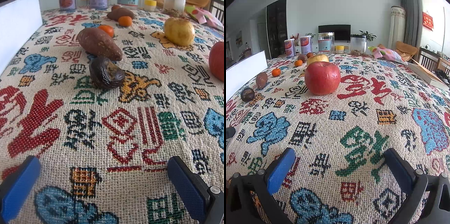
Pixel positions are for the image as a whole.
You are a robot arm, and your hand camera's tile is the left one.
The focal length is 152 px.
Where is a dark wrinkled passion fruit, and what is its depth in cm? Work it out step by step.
Location: (106, 72)
Edge pixels: (89, 62), (120, 86)
Span in the image = sqrt((120 - 89)^2 + (86 - 62)^2) = 39 px
Actual span ≈ 3.9 cm
Distance from the camera = focal length * actual span / span in the image = 152 * 3.9 / 39 = 15.2 cm
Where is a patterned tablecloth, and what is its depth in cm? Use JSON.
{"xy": [129, 123], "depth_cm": 13.3}
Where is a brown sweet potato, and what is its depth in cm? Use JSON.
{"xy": [99, 44], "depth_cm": 18.3}
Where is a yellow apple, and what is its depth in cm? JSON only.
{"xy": [179, 31], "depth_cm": 22.3}
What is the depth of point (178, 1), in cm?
38.5
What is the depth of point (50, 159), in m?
0.111
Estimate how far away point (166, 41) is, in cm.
25.5
